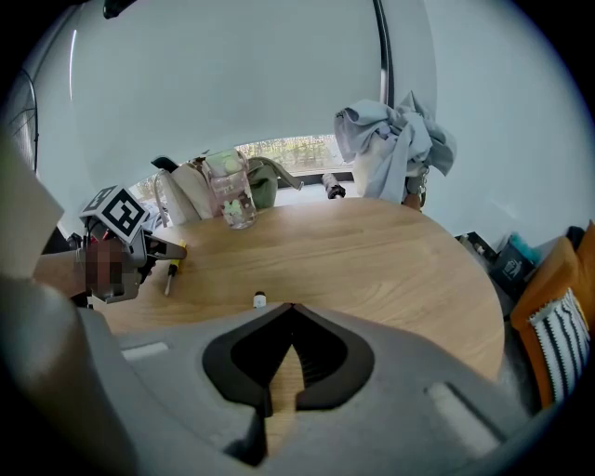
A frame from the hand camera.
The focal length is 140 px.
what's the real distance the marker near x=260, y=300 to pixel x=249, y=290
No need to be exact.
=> roughly 36 millimetres
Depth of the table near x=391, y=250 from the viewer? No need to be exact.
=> roughly 223 millimetres
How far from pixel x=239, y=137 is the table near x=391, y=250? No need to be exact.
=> roughly 644 millimetres
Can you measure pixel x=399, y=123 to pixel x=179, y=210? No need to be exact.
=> roughly 704 millimetres
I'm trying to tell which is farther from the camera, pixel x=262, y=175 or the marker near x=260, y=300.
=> pixel x=262, y=175
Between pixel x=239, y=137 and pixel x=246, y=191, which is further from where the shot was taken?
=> pixel x=239, y=137
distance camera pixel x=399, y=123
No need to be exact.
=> roughly 269 millimetres
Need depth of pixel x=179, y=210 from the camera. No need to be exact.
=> roughly 374 millimetres
